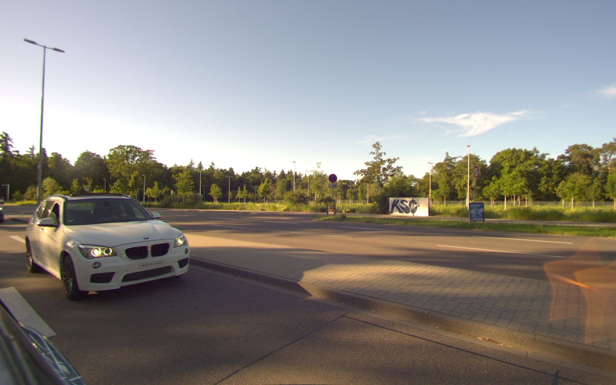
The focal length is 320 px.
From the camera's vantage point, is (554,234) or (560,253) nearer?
(560,253)

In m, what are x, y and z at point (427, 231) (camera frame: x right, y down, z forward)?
(5.51, 1.72, 14.16)

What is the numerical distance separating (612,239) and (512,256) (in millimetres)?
7180

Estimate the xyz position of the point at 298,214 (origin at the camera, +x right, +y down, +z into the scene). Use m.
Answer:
(-0.44, 2.03, 28.85)

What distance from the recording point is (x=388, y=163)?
29.0m

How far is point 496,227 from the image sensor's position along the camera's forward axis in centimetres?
1492

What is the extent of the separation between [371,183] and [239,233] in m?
18.2

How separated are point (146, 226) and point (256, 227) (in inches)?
424

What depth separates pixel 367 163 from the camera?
96.2ft

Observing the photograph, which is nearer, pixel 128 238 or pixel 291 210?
pixel 128 238

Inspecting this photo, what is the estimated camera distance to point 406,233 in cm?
1325

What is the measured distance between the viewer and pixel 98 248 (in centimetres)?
492

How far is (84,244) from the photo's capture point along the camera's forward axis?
4981 millimetres

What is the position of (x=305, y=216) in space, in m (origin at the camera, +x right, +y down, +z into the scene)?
(0.19, 1.96, 25.98)

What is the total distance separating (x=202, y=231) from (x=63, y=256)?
945cm

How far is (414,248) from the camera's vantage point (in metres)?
8.91

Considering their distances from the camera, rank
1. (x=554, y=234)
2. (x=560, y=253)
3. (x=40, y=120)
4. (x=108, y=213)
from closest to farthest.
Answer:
1. (x=108, y=213)
2. (x=560, y=253)
3. (x=554, y=234)
4. (x=40, y=120)

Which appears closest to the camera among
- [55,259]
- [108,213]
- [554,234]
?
[55,259]

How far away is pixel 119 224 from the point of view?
5789 mm

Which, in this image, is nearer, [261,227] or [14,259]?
[14,259]

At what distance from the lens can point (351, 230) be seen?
47.2 ft

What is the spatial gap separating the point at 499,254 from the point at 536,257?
753mm

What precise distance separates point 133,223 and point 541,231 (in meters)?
15.4
